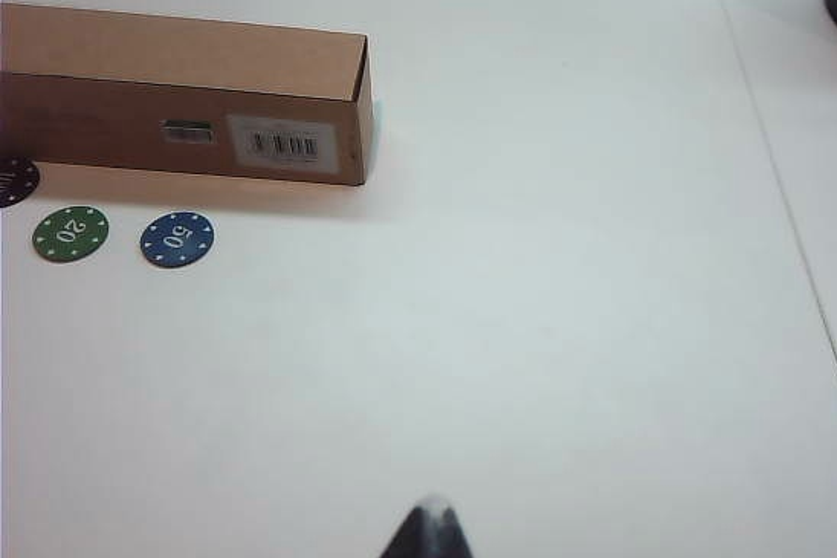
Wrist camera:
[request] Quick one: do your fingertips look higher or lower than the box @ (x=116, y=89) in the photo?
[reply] Lower.
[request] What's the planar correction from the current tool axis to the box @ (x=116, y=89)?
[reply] 20 centimetres to the left, 5 centimetres down.
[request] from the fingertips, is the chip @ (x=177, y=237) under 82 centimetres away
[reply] Yes.
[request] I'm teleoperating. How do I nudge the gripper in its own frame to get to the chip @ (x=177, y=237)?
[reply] 18 centimetres to the left, 12 centimetres down, 27 centimetres forward.
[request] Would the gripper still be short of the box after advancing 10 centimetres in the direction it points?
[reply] Yes.
